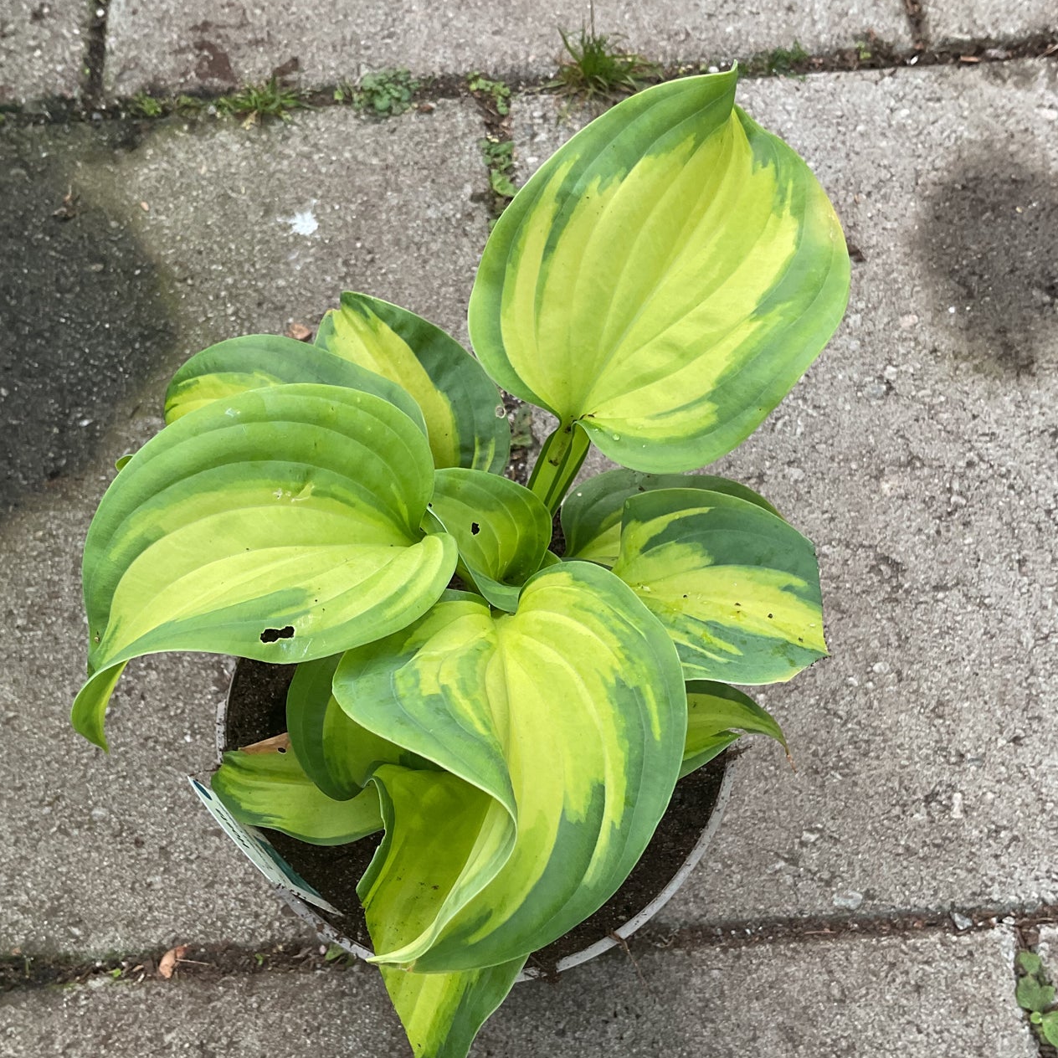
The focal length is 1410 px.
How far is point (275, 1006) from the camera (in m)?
0.745
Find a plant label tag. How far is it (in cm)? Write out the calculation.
Position in the image: (259, 849)
Endpoints: (189, 782), (337, 916)
Size in pixels = √((337 − 189)² + (916 − 782)²) = 200 px
True size ≈ 8.2 cm
Depth = focal length × true size / size in pixels = 1410 × 8.2 / 200 = 57.8 cm
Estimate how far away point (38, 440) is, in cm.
83.2
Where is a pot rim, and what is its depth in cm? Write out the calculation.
Position in the image: (565, 962)
Endpoints: (274, 885), (680, 885)
Size in pixels = 680 − 274 = 406 px
True size ≈ 17.9 cm
Depth = focal length × true size / size in pixels = 1410 × 17.9 / 406 = 62.2 cm
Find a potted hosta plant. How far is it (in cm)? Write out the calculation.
Position in the image: (469, 564)
Endpoints: (292, 870), (736, 80)
Size in pixels = √((736 − 292)² + (870 − 80)²) = 906 px
True size ≈ 32.7 cm
Depth = focal length × true size / size in pixels = 1410 × 32.7 / 906 = 50.9 cm
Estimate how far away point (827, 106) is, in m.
0.911
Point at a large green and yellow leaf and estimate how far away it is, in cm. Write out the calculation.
Position in the image: (531, 753)
Endpoints: (499, 962), (553, 566)
Size in pixels = √((553 − 499)² + (962 − 566)²) = 400 px
True size ≈ 13.4 cm
Depth = focal length × true size / size in pixels = 1410 × 13.4 / 400 = 47.2 cm
